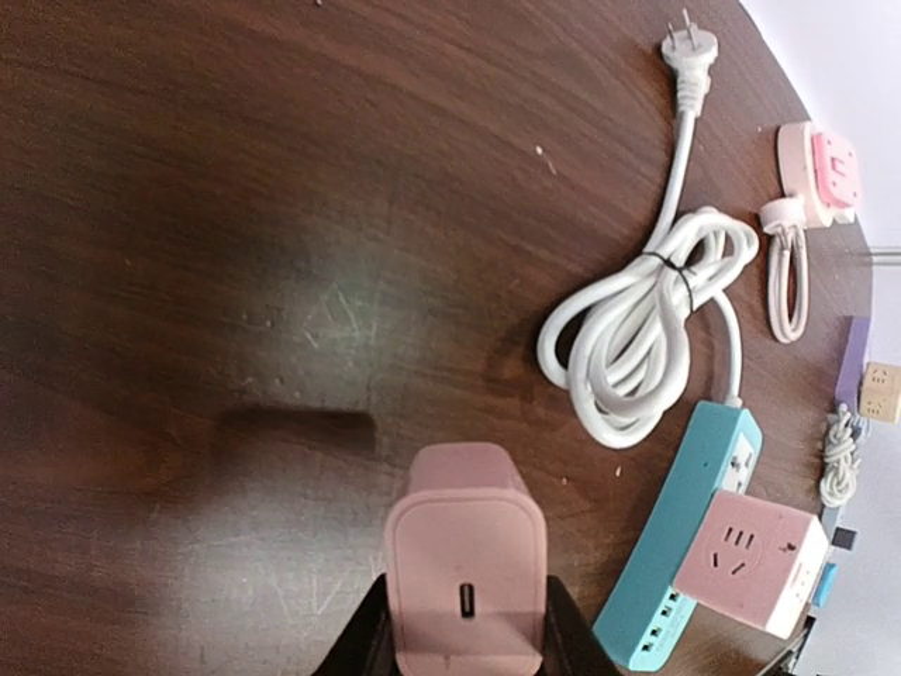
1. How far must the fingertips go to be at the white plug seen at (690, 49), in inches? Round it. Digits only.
11
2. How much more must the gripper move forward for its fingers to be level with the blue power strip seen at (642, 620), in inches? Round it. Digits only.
3
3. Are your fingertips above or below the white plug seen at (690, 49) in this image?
below
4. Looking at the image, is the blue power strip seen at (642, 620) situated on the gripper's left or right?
right
